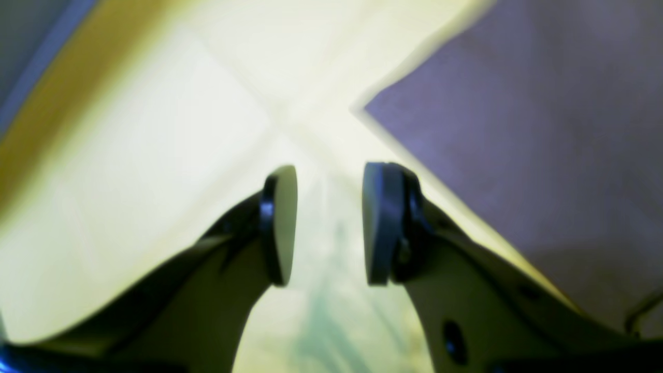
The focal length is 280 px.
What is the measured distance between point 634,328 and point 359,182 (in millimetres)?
182

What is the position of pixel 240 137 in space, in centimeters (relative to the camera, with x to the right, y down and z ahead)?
(-8.3, -4.5, 24.1)

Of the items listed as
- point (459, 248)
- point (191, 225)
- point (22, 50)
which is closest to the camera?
point (459, 248)

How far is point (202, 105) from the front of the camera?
0.844 ft

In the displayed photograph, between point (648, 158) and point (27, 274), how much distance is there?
51.0cm

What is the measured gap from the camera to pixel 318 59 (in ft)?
0.76

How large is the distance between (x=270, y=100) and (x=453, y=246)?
209 mm

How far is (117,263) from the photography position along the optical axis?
24.6 cm

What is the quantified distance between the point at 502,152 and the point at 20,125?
1.605 ft

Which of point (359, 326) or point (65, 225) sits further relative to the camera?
point (65, 225)

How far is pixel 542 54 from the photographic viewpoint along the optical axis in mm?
189

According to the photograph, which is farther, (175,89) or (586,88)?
(175,89)

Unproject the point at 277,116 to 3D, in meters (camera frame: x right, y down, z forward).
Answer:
(-0.050, -0.061, 0.235)

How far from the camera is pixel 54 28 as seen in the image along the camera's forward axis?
325 mm

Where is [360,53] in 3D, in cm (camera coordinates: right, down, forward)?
(1.9, -10.7, 22.2)

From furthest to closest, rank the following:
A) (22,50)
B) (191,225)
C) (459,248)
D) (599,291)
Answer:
(22,50) → (191,225) → (599,291) → (459,248)

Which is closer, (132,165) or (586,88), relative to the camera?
(586,88)

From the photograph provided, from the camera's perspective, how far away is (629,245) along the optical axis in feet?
0.53

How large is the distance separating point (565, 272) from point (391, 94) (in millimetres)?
160

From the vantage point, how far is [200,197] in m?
0.24

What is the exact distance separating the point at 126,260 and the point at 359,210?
0.690 ft

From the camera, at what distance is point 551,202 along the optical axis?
172mm

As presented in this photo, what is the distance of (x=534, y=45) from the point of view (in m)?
0.19
